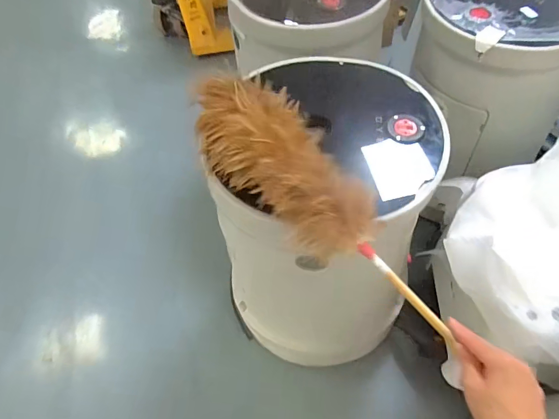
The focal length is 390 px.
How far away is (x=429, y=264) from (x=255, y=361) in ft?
2.474

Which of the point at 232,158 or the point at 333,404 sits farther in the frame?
the point at 333,404

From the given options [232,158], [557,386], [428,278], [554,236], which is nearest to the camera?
[232,158]

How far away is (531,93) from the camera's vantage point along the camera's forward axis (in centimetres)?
103.4

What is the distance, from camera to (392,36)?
2115 mm

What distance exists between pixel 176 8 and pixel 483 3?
1882 millimetres

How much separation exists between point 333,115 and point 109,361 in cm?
126.5

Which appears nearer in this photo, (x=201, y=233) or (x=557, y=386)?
(x=557, y=386)

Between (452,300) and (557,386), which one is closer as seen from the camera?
(557,386)

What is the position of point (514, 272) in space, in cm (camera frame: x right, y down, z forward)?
(49.0, 13.2, 76.9)

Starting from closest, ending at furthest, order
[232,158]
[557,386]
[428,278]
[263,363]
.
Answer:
[232,158], [557,386], [428,278], [263,363]

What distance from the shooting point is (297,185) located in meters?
0.584

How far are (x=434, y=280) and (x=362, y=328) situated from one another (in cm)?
28.5

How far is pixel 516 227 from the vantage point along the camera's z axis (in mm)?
801

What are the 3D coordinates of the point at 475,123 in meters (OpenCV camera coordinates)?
(0.581, -0.256, 1.102)

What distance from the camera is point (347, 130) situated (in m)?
0.933

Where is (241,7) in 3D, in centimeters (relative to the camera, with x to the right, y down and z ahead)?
(-10.4, -56.8, 109.8)

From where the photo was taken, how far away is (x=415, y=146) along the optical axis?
1.629 m

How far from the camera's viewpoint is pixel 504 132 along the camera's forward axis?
112.3cm

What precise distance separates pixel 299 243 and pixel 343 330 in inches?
31.92

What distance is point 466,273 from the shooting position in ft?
2.650

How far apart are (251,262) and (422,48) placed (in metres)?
0.824

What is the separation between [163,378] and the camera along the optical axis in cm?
160.3
